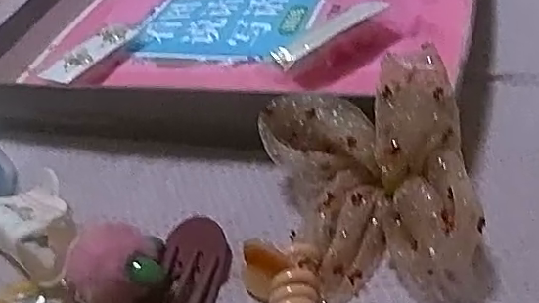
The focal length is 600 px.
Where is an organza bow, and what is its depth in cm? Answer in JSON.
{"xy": [389, 183], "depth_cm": 23.3}
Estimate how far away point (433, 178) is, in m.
0.224
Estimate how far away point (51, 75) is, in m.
0.354
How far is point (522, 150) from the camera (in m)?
0.264
